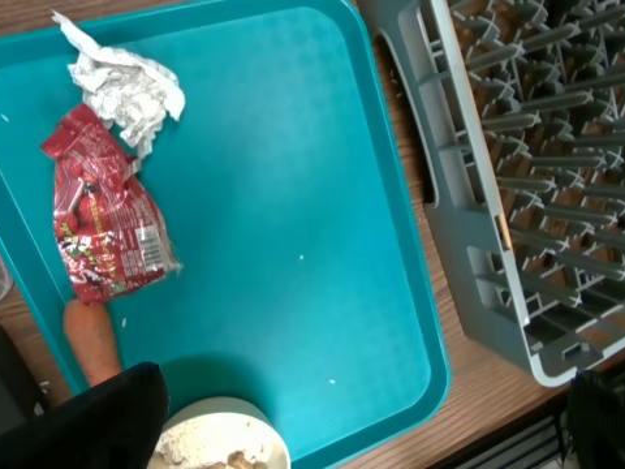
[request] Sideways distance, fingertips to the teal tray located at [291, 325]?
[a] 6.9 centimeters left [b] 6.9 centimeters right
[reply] a
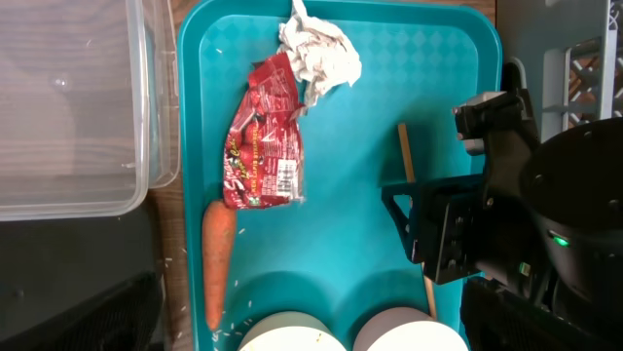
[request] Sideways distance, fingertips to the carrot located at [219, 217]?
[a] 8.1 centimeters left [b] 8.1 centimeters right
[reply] a
